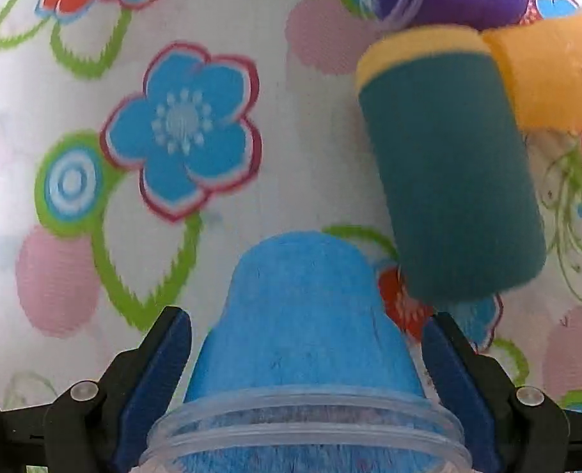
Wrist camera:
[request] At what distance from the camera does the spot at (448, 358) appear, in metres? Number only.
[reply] 0.091
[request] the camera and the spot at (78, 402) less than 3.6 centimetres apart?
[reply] No
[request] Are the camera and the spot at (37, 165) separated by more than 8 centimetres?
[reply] Yes
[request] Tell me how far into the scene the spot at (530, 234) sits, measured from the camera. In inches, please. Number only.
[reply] 5.4
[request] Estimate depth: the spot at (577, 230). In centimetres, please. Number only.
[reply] 18.6
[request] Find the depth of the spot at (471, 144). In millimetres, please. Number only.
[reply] 135
